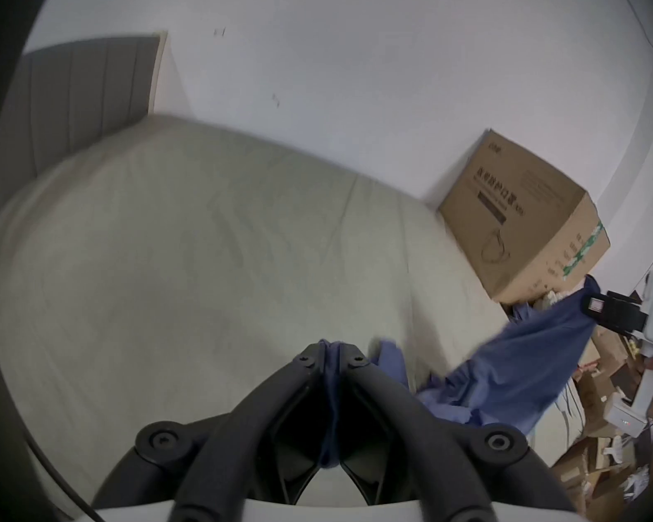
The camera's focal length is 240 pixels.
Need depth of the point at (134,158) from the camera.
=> 474mm
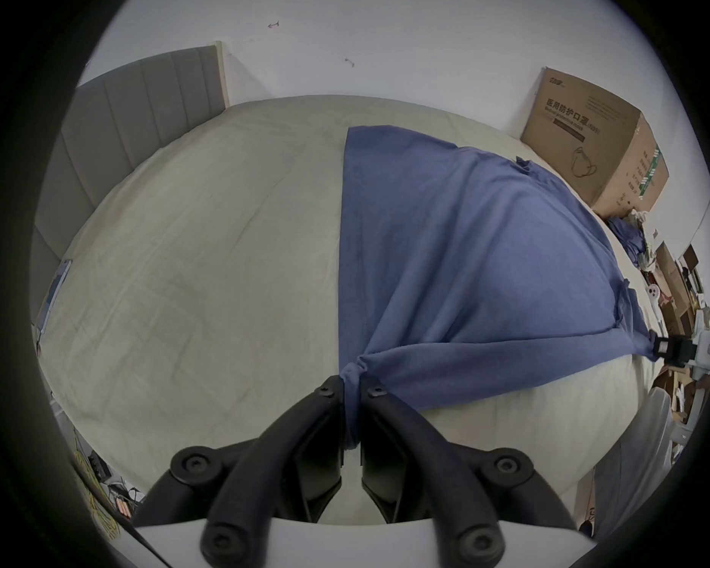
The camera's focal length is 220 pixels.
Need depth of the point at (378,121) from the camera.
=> 426mm
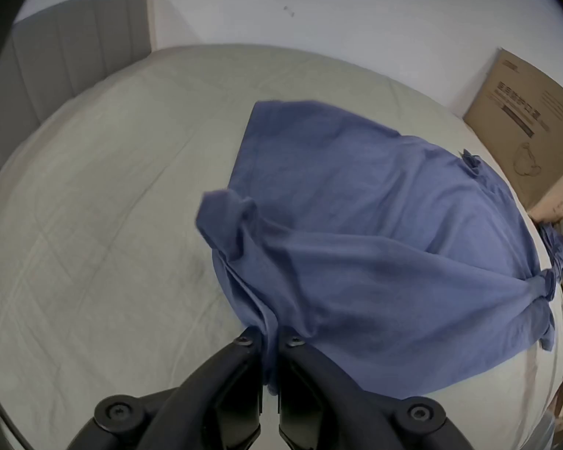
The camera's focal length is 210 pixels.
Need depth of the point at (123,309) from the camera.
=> 108mm
